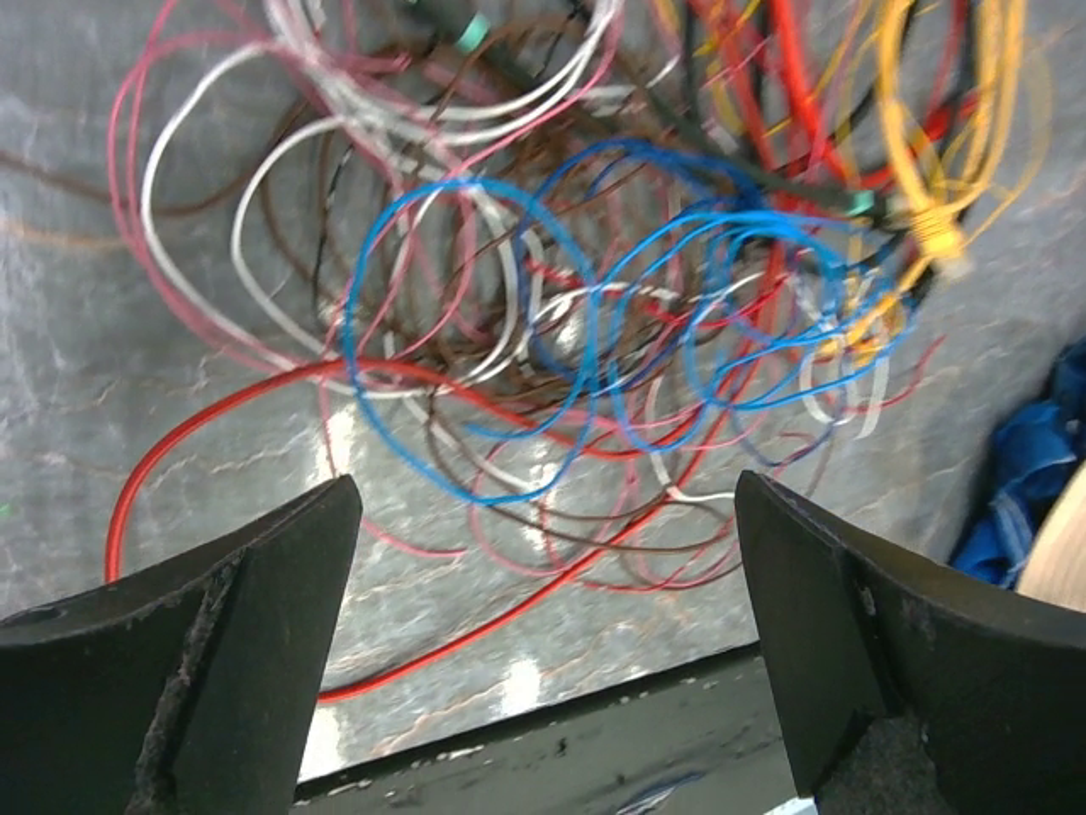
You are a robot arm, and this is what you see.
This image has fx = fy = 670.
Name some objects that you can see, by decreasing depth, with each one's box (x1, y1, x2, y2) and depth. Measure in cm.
1. blue cloth: [952, 340, 1086, 589]; 45.0 cm
2. white wire: [855, 321, 891, 440]; 38.0 cm
3. yellow wire bundle: [847, 0, 1050, 346]; 36.3 cm
4. white wire: [787, 275, 859, 426]; 31.1 cm
5. white wire: [645, 272, 764, 503]; 29.0 cm
6. pink wire: [468, 441, 638, 579]; 28.8 cm
7. red cable: [769, 0, 848, 182]; 25.5 cm
8. brown wire: [0, 102, 305, 217]; 16.5 cm

